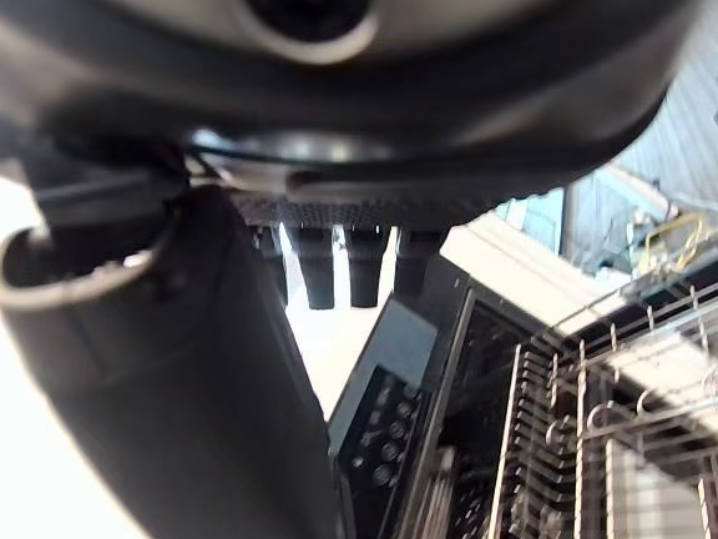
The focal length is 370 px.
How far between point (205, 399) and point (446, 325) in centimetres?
45.4

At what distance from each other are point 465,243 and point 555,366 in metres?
0.215

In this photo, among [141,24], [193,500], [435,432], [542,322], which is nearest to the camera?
[141,24]

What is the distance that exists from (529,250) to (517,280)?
0.079 metres

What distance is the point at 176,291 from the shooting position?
0.052 m

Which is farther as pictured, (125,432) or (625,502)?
(625,502)

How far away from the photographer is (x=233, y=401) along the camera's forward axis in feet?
0.195

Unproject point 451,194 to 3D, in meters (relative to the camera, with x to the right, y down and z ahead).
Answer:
(0.016, -0.013, 0.064)

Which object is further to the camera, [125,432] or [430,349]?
[430,349]

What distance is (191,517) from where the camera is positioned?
0.206ft

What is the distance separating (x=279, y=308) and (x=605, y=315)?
557 mm

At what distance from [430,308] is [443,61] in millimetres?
457

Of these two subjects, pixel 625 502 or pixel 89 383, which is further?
pixel 625 502

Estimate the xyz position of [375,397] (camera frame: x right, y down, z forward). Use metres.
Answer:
(0.017, 0.135, 0.393)

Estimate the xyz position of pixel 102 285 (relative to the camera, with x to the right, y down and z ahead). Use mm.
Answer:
(-32, 2, 48)

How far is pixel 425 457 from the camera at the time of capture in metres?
0.387

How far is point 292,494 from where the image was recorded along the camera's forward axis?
72 millimetres

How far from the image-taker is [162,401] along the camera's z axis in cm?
5.3

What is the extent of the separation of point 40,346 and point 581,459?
1.786ft

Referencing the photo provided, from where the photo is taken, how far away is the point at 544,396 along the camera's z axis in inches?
19.13

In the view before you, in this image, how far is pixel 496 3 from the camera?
4.0 centimetres

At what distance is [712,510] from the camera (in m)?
0.457

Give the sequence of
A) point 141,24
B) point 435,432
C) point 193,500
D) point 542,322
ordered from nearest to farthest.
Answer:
point 141,24 < point 193,500 < point 435,432 < point 542,322
